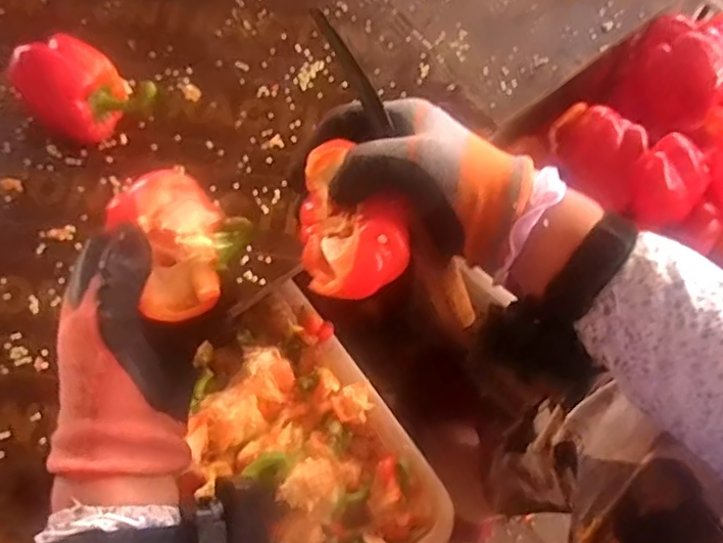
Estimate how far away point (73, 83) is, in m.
0.480
